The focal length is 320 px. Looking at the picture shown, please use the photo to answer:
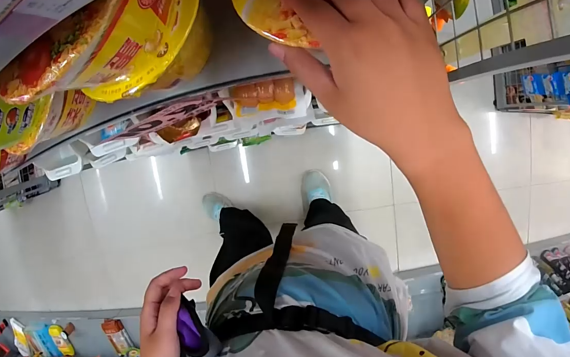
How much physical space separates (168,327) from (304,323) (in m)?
0.161

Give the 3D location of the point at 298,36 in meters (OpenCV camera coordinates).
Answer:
(0.004, -0.111, 0.230)

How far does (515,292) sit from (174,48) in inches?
14.95

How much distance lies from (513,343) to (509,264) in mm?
75

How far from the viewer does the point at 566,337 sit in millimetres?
186

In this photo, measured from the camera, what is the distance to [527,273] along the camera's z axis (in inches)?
8.99

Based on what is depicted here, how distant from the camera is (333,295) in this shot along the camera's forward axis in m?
0.361

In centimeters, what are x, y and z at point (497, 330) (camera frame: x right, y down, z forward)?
(17.7, 13.0, 20.1)

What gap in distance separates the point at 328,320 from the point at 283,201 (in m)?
1.046

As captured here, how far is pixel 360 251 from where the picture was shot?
482 millimetres

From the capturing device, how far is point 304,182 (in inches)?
52.89

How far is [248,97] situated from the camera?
1.501 feet

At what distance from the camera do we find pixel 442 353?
23.5 centimetres

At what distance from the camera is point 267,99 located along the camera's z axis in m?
0.455

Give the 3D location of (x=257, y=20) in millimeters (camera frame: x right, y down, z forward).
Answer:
(-30, -125, 230)

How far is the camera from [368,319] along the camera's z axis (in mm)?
342

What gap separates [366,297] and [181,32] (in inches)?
14.12
